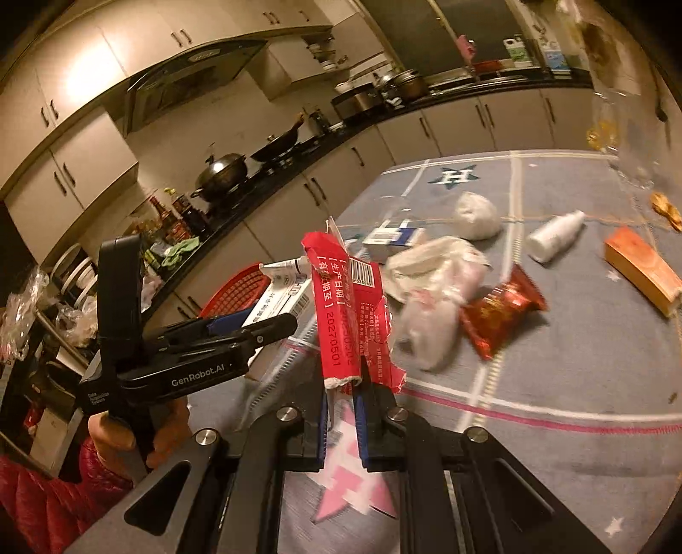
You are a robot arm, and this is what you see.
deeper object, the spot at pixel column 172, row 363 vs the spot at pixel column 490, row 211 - the spot at pixel column 490, row 211
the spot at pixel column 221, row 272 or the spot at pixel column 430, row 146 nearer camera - the spot at pixel column 221, row 272
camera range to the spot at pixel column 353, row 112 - 1.452 m
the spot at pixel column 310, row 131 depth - 1.733 m
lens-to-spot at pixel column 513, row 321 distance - 0.170 m
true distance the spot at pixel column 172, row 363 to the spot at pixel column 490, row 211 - 0.312 m
